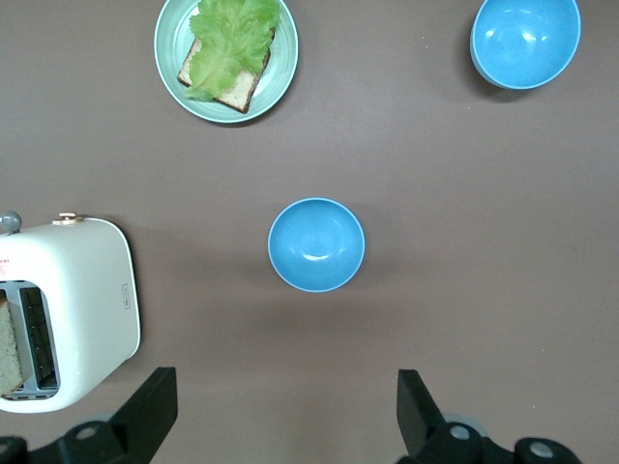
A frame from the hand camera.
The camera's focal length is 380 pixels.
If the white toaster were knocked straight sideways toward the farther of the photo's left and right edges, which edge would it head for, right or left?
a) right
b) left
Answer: a
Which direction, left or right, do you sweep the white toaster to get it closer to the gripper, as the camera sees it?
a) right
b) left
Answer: a
